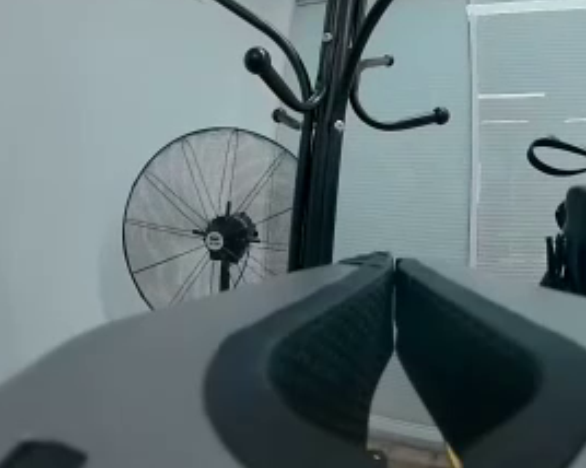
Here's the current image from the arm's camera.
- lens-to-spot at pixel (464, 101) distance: 4 ft
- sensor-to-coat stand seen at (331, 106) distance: 1 ft
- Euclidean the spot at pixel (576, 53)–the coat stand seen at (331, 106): 5 ft
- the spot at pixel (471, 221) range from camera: 4 ft
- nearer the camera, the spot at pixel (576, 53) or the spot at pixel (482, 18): the spot at pixel (576, 53)
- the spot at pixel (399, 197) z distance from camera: 5 ft
